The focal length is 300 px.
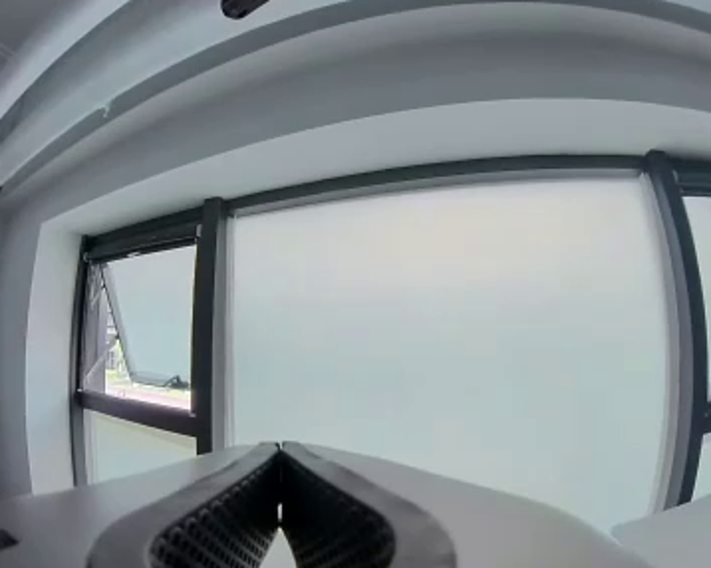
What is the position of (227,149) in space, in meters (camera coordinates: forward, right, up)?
(0.759, -0.349, 0.389)

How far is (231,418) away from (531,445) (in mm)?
1004

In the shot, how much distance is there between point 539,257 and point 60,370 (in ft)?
6.645

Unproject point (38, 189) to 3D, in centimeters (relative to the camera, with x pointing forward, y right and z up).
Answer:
(96.4, -157.6, 51.6)

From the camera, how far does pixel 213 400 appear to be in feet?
2.991

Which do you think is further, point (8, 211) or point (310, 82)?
point (8, 211)

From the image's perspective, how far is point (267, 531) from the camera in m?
0.090

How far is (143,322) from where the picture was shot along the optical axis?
1254 millimetres

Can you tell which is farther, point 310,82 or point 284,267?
point 284,267

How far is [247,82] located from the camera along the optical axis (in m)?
0.772

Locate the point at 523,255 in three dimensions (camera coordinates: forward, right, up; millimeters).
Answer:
(937, 533, 90)

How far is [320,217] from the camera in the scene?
3.458ft

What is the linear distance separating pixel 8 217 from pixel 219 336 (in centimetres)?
164.3

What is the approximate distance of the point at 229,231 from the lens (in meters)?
1.073

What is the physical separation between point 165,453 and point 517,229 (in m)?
1.563

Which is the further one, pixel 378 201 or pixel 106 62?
pixel 378 201

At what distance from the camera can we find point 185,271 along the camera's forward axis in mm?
1151

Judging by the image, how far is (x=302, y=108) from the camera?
2.423 feet

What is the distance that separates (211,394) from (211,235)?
581mm

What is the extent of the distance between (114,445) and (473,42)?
2068 mm

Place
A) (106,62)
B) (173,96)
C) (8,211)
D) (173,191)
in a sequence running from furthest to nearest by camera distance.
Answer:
(8,211) > (173,191) > (173,96) > (106,62)

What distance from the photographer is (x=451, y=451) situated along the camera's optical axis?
2.870 ft

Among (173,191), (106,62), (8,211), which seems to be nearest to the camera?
(106,62)
